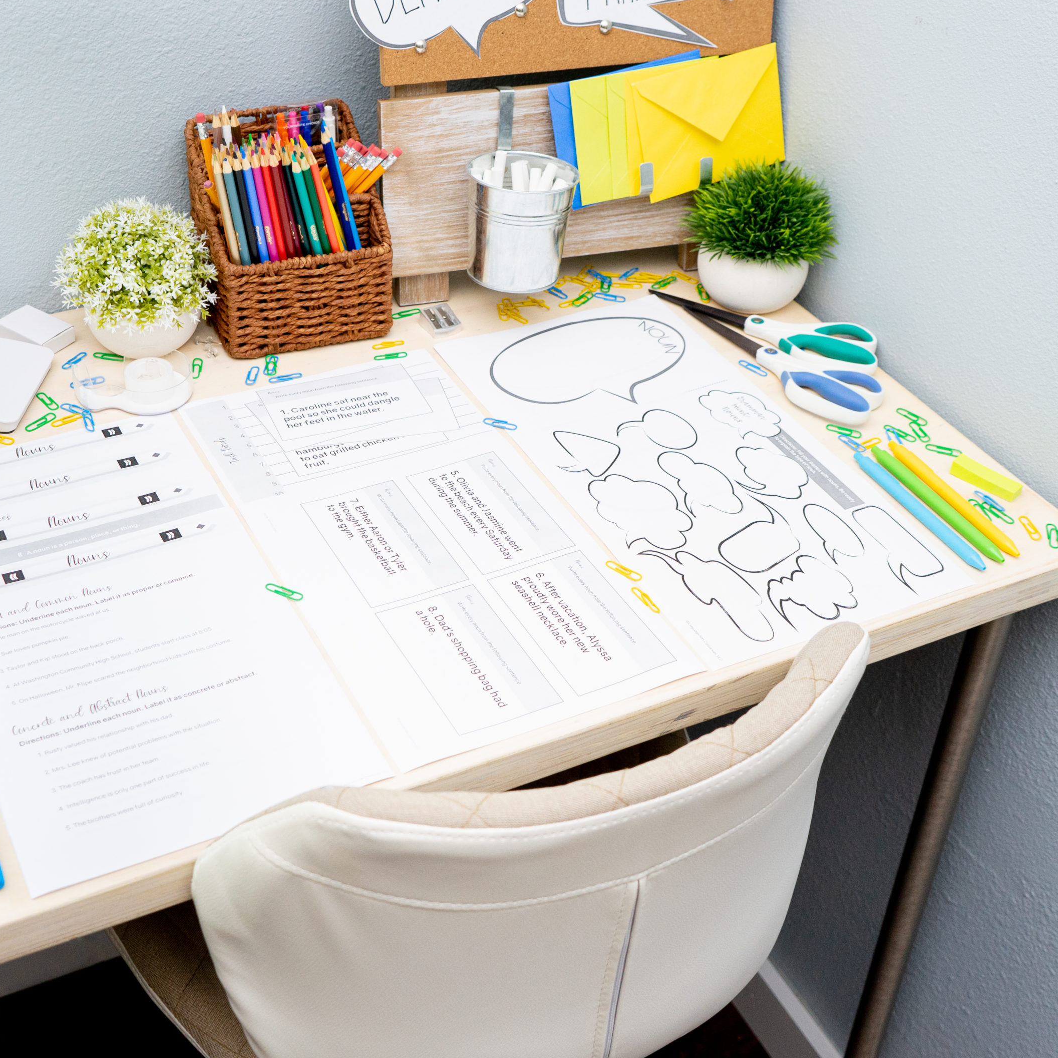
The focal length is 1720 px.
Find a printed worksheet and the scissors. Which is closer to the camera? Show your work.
Printed worksheet: pixel (699, 481), depth ≈ 104.0 cm
Scissors: pixel (797, 333), depth ≈ 114.9 cm
Compare the depths: 104.0 < 114.9
Closer to the camera: printed worksheet
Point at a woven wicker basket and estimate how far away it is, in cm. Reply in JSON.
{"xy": [293, 281], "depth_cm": 111.0}
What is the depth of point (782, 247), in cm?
114.8
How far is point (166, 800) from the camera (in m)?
0.854
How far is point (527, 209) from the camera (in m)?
1.107
